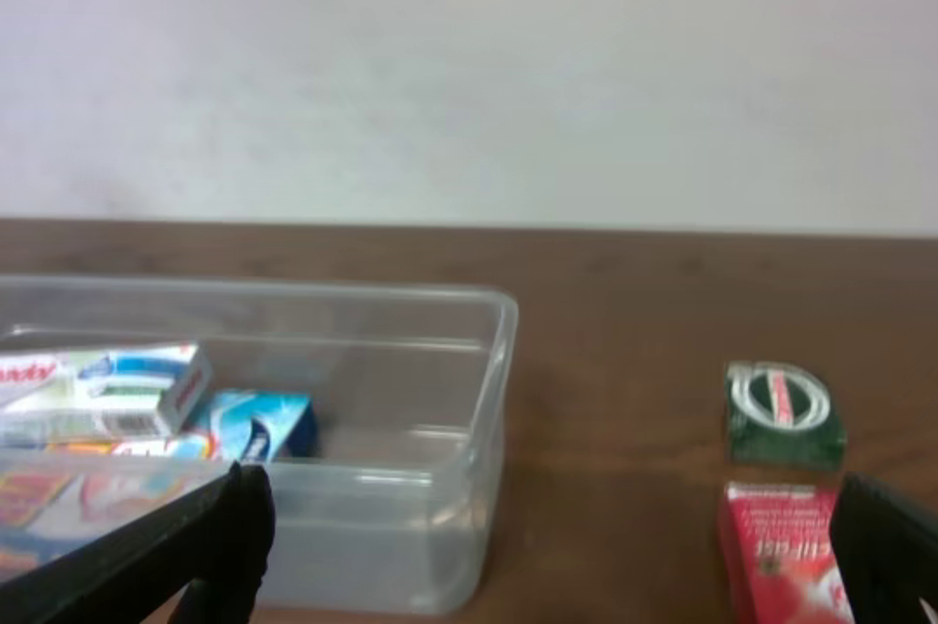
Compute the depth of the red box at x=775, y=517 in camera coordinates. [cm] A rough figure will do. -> Approx. 25 centimetres.
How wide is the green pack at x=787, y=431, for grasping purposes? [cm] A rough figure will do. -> Approx. 6 centimetres.
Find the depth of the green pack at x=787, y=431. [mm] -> Approx. 311 millimetres.
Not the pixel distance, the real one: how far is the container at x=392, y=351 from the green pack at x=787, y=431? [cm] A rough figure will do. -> Approx. 22 centimetres.
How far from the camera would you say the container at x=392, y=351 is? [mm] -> Approx. 311 millimetres.
